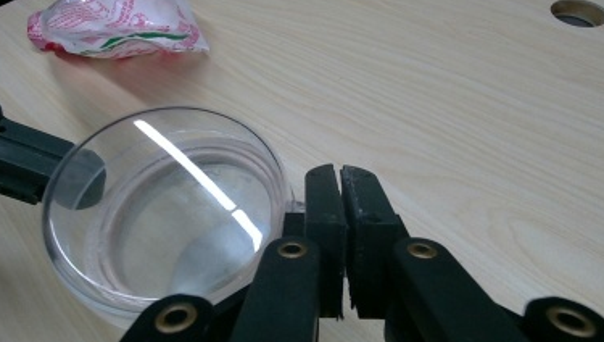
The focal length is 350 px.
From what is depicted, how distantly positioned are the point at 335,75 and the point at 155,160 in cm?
21.2

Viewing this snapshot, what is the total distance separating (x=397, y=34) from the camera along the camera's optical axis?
33.6 centimetres

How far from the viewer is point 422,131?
26.5 cm

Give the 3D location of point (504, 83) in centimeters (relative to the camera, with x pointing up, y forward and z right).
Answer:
(7.3, 28.7, 16.9)

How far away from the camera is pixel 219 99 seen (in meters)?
0.304

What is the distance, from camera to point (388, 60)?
0.315 m

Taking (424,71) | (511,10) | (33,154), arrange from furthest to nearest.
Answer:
1. (511,10)
2. (424,71)
3. (33,154)

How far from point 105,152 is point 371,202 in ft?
0.309

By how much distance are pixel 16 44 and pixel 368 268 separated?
46.9cm

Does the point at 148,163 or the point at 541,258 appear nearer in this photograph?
the point at 148,163

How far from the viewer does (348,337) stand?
0.613ft

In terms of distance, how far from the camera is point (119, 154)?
0.414ft

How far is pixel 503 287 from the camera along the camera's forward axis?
0.194m

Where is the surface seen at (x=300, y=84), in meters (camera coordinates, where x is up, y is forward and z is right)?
(0.075, 0.306, -0.001)

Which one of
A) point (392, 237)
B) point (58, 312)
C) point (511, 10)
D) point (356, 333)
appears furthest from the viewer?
point (511, 10)

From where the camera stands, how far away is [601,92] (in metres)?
0.273

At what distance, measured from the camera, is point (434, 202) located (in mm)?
229

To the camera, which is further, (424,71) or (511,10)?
(511,10)

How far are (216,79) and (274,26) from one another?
3.60 inches

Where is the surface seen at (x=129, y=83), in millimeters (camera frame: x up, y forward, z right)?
(82, 326, -160)

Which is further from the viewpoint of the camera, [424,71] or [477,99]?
[424,71]

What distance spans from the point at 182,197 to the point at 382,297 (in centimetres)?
8.6

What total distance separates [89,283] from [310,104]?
0.223m
